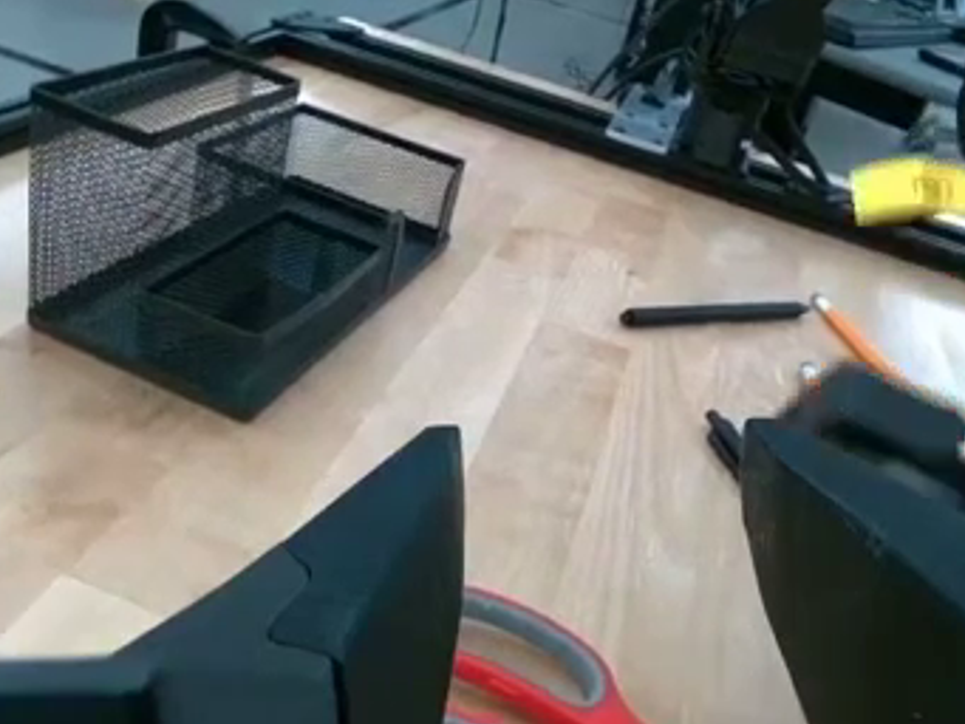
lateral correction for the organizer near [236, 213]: left
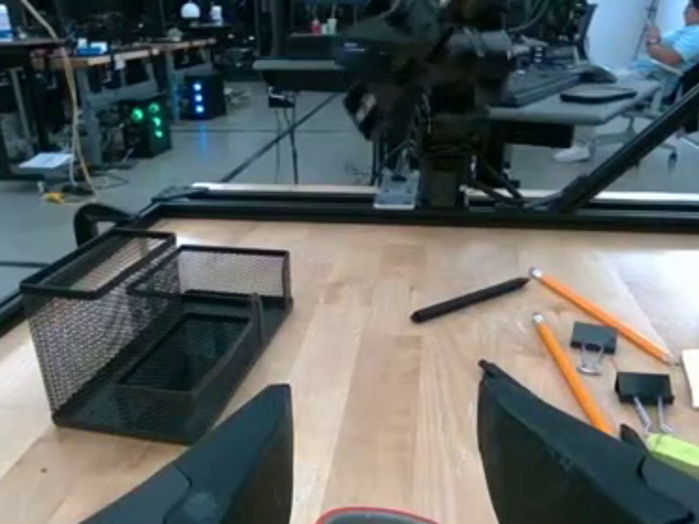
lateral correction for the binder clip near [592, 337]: right
